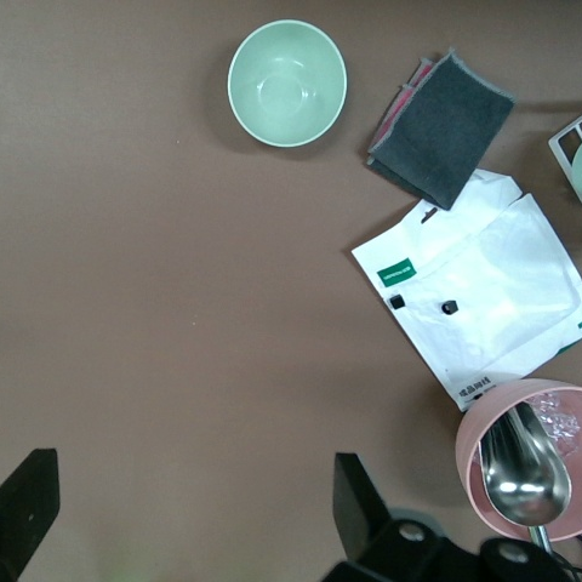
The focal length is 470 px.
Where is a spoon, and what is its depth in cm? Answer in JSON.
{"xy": [531, 474], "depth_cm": 54.5}
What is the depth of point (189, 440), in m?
0.608
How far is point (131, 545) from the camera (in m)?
0.640
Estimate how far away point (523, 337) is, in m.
0.579
